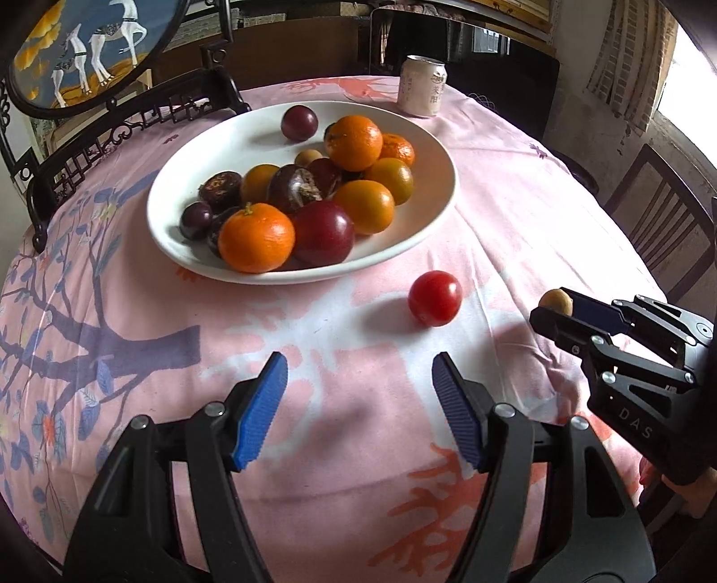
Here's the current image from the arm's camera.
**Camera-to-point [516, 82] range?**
Depth: 1.004 m.

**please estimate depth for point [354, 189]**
I'd say 0.164 m.

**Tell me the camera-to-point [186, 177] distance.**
0.203 m or so.

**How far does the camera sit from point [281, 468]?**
The depth is 0.109 m.

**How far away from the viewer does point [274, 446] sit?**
I'd say 0.115 m.

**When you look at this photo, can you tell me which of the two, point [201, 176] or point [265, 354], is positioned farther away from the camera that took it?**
Looks like point [201, 176].

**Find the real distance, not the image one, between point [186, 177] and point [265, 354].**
Straight line: 0.184 m.

